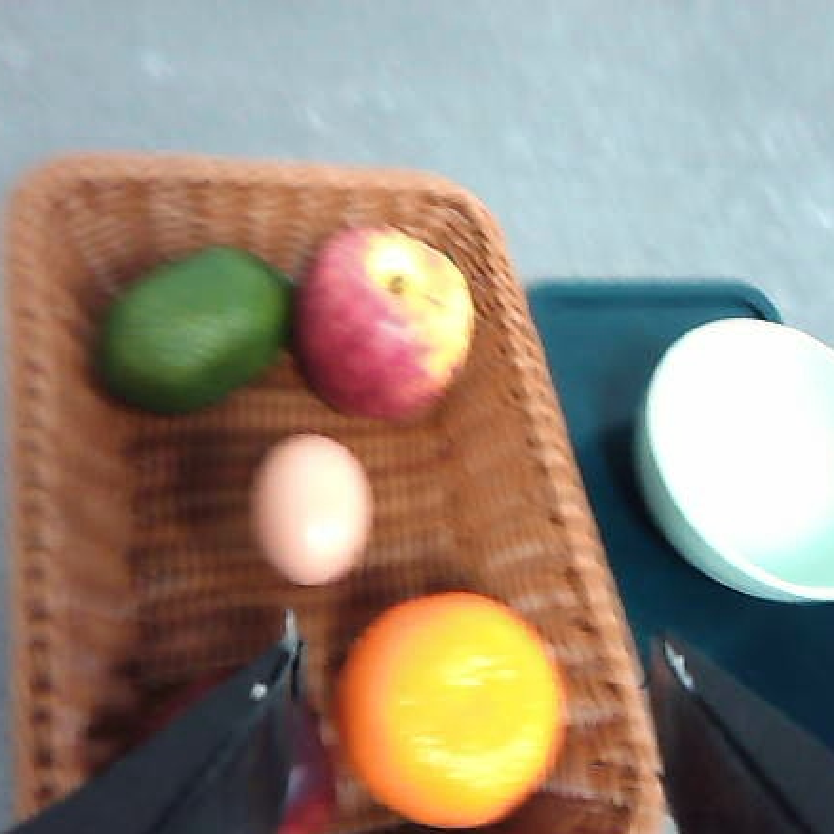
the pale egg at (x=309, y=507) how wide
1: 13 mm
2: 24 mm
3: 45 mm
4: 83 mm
3

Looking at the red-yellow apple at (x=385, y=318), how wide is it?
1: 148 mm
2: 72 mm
2

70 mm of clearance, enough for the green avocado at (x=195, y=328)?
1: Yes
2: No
1

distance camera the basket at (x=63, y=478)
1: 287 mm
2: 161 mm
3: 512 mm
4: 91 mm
1

